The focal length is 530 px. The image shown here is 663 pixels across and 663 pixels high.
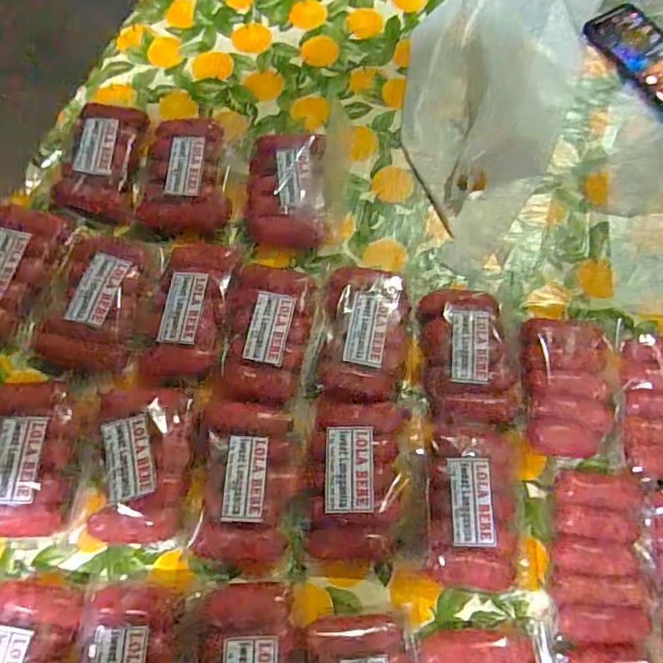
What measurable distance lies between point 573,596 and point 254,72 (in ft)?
2.058

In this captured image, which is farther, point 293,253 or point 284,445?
point 293,253

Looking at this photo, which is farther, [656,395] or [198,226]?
[198,226]

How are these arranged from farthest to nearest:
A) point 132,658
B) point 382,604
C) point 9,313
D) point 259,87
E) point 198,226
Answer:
point 259,87, point 198,226, point 9,313, point 382,604, point 132,658

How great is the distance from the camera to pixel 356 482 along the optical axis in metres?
0.451

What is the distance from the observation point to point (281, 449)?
470mm

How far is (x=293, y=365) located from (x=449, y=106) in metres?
0.358

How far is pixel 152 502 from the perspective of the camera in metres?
0.450

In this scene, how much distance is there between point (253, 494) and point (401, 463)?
5.09 inches

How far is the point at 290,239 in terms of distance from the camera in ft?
1.828

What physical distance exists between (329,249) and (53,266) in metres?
0.268

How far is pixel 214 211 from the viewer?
0.558 m

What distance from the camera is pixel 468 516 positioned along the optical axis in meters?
0.442

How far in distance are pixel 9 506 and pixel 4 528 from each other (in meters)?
0.019

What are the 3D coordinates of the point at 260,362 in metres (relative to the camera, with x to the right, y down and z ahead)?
(-0.065, 0.028, 0.493)

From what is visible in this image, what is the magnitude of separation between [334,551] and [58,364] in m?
0.302

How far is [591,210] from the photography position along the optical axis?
57.9 cm

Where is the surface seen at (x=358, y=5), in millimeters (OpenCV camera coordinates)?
(35, -413, 679)

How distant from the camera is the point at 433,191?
58.5 cm

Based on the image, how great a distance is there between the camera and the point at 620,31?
25.33 inches

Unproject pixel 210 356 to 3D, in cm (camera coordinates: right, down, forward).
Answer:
(-11.2, 2.4, 49.8)

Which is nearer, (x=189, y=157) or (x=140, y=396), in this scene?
(x=140, y=396)

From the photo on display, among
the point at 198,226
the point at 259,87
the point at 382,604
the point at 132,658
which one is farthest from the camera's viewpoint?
the point at 259,87
